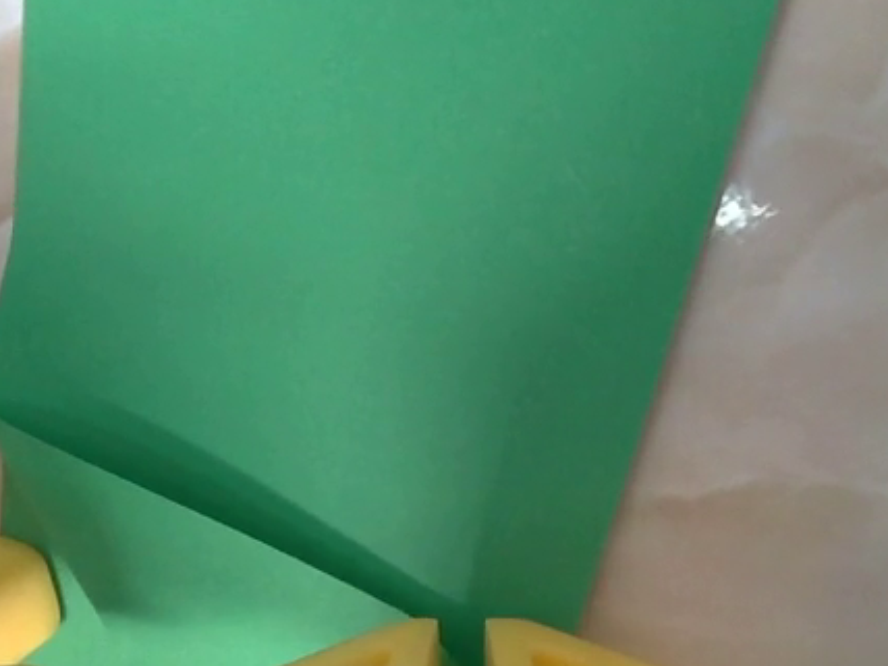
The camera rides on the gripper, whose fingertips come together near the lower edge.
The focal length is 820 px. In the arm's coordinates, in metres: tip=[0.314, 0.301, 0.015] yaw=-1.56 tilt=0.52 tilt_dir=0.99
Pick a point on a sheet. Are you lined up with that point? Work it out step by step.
Sheet: pixel (376, 214)
Going straight down, the gripper lands at: (482, 637)
Error right in the image ≈ -0.012 m
Error up in the image ≈ 0.050 m
Image right, in the arm's axes = (cos(yaw), sin(yaw)) = (cos(-1.56), sin(-1.56)) = (0.011, -1.000)
Image up, in the arm's axes = (-sin(yaw), cos(yaw)) = (1.000, 0.011)
Move = error right · image right + error up · image up = -0.012 · (0.011, -1.000) + 0.050 · (1.000, 0.011) = (0.050, 0.013) m
New position = tip + move = (0.314, 0.301) + (0.050, 0.013) = (0.364, 0.314) m
Length of the move = √(0.050² + 0.013²) = 0.052 m
Lined up (within 0.02 m)? 0.052 ≥ 0.02, so no
